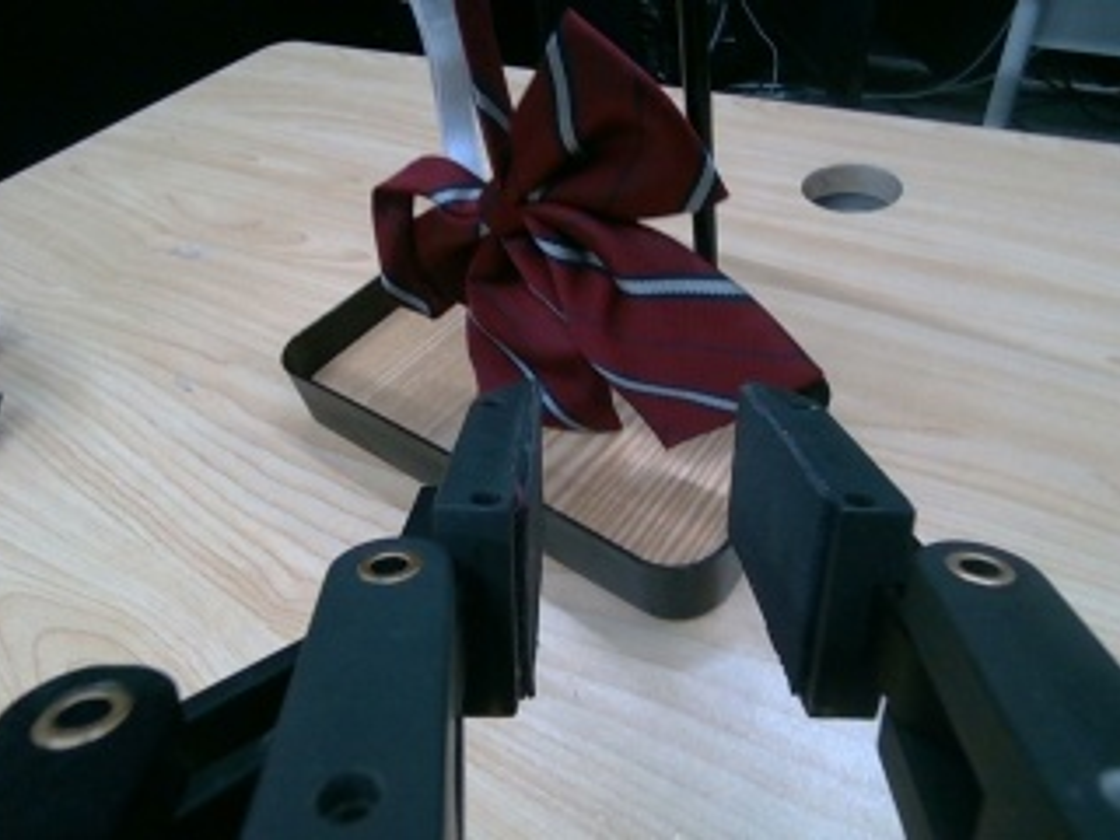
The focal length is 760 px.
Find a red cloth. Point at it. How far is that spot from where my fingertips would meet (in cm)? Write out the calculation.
Where the fingertips would meet: at (636, 464), depth: about 11.2 cm
Red cloth: at (607, 313), depth: about 22.2 cm
Forward = object depth - fingertip depth = 22.2 - 11.2 = 11.0 cm
Right of the fingertips: about 0.0 cm
Down from the fingertips: about -3.7 cm
Total distance = sqrt(forward^2 + right^2 + down^2) = sqrt(11.0^2 + 0.0^2 + (-3.7)^2) = 11.6 cm
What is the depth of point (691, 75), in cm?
21.1
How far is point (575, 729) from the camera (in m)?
0.214
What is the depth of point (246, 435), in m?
0.318
